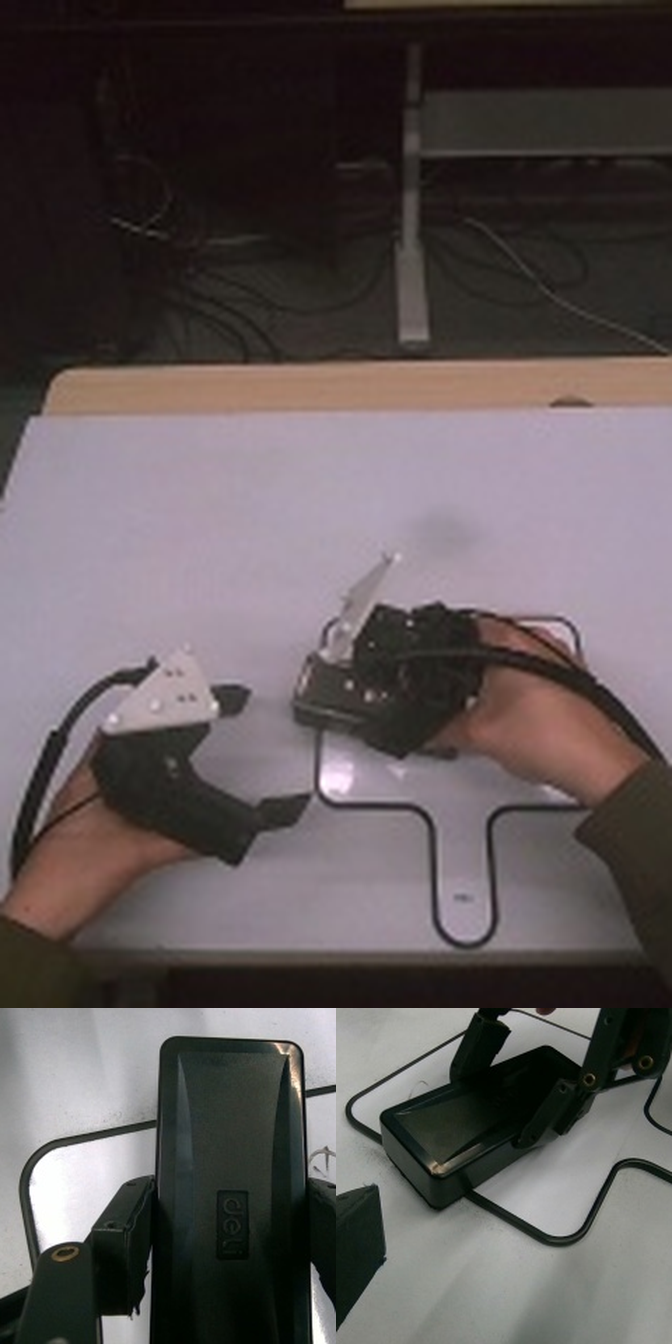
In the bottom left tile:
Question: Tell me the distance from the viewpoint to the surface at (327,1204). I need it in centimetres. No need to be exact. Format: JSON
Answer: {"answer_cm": 7}

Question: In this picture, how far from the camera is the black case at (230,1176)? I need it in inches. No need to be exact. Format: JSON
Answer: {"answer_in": 3}

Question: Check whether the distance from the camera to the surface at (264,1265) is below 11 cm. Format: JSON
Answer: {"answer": true}

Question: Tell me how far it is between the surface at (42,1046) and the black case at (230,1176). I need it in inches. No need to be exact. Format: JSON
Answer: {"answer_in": 4}

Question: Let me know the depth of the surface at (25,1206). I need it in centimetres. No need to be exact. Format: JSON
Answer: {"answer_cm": 12}

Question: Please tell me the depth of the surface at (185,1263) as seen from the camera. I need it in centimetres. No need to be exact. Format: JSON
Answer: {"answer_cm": 8}

